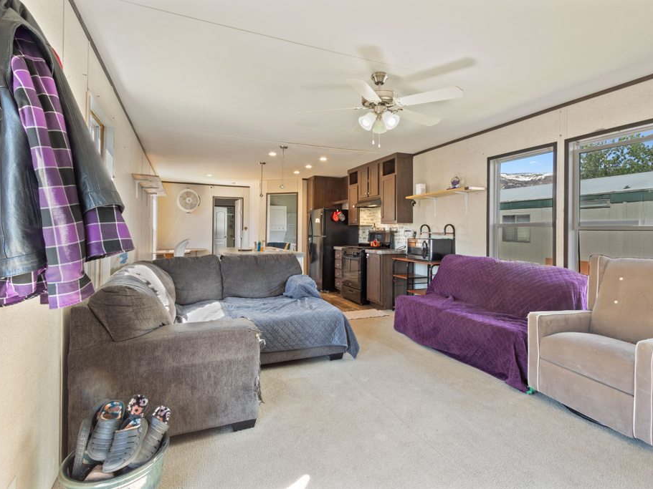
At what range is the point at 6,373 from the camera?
117cm

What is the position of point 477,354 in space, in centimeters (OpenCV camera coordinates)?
(126, 92, 289)

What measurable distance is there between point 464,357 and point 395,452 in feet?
4.90

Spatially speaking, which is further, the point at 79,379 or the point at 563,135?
the point at 563,135

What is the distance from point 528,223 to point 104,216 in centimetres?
403

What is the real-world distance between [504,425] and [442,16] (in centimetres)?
242

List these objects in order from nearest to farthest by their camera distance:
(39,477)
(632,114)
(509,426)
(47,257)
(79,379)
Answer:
(47,257) < (39,477) < (79,379) < (509,426) < (632,114)

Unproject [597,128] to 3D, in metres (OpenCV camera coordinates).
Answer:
(2.41, -1.03, 3.05)

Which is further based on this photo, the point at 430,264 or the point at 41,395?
the point at 430,264

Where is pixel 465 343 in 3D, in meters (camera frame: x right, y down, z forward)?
(1.20, 0.85, 2.99)

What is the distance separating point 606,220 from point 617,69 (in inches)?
49.8

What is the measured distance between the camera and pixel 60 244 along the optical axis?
2.73ft

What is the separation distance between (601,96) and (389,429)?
330 centimetres

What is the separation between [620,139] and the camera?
3006 mm

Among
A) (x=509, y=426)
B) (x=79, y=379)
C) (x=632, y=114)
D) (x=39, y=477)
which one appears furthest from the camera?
(x=632, y=114)

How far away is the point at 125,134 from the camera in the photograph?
147 inches

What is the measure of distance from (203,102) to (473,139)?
10.5 ft

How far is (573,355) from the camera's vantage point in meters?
2.14

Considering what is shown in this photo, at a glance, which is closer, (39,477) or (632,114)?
(39,477)

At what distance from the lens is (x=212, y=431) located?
204 centimetres

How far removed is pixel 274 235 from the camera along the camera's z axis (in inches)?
340

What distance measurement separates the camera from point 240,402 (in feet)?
6.56

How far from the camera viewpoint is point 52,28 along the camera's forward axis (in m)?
1.62
